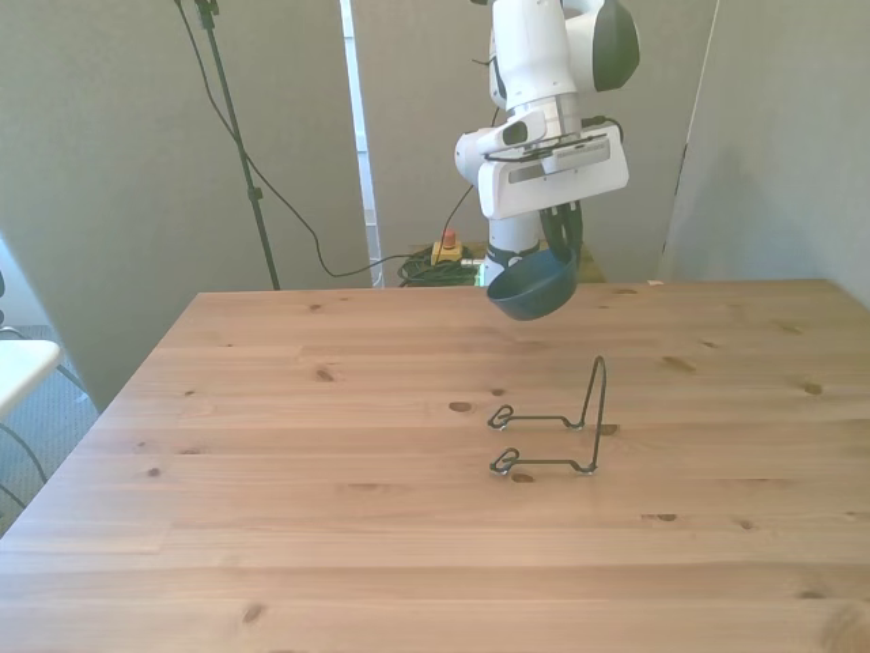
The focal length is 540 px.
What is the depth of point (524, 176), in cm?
65.1
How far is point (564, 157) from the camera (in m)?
0.66
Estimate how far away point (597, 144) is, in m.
0.67
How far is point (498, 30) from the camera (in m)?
0.62
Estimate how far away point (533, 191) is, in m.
0.66
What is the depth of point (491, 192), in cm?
63.7
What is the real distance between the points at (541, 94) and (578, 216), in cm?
15.7
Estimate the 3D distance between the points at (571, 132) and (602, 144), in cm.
6.4
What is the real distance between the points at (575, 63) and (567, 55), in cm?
6.0
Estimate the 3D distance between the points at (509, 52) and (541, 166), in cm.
13.4
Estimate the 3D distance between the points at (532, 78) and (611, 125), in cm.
13.7
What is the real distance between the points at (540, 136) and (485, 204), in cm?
9.9
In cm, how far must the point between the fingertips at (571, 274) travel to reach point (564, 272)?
1.0
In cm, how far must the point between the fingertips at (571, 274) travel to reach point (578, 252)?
3.1
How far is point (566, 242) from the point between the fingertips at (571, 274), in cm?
4.6
